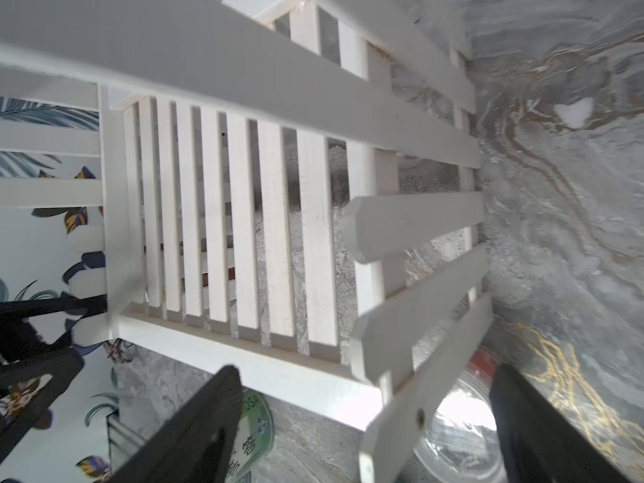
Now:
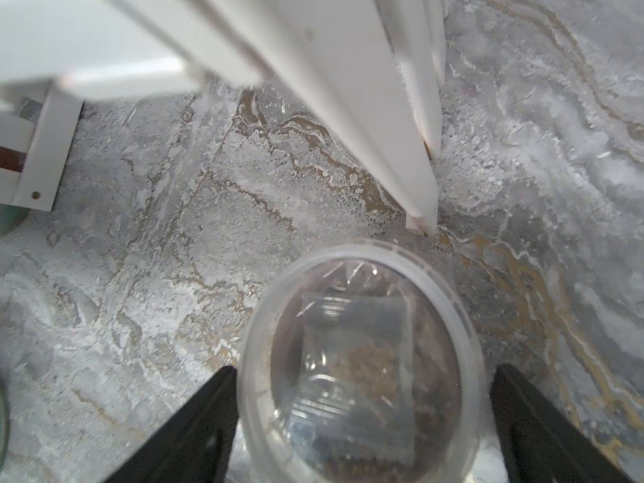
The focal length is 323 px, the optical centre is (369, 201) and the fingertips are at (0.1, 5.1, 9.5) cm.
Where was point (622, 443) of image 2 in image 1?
[614, 443]
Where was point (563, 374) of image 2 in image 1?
[578, 404]
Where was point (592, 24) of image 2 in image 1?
[584, 175]
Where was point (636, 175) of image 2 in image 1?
[619, 287]
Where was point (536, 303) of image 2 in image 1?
[558, 364]
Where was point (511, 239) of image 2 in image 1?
[539, 325]
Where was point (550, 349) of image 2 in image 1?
[569, 390]
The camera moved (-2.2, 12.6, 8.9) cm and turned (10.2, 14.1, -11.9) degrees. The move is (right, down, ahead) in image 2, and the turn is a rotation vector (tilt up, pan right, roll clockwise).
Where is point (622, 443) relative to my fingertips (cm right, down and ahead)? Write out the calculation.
In image 1: (614, 443)
Lens distortion: small
With the camera's turn undone = (614, 443) rotated by (-10.2, -14.1, 11.9) degrees = (477, 546)
Disparity in x = 477 - 622 = -145 px
Pixels from centre = 477 - 369 = 108 px
Depth = (focal length * move right - pixels from centre * move ahead) / disparity = (323 * (-2.2) - 108 * 8.9) / (-145) = (-710.6 - 961.2) / (-145) = -1671.8 / (-145) = 11.5 cm
Right of the camera ≈ 9.0 cm
Down from the camera ≈ 8.0 cm
From the fingertips = (right, down, depth) - fingertips = (9.0, 8.0, 11.5) - (0.1, 5.1, 9.5) = (8.9, 2.9, 2.0) cm
Between the fingers? no
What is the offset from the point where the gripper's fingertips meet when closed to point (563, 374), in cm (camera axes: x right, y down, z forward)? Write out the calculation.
In image 1: (578, 404)
Lens distortion: small, but non-square pixels can throw off triangulation
Depth by eye ≈ 12.6 cm
Right of the camera ≈ 7.6 cm
Down from the camera ≈ 6.3 cm
From the fingertips = (right, down, depth) - fingertips = (7.6, 6.3, 12.6) - (0.1, 5.1, 9.5) = (7.5, 1.2, 3.1) cm
Between the fingers? no
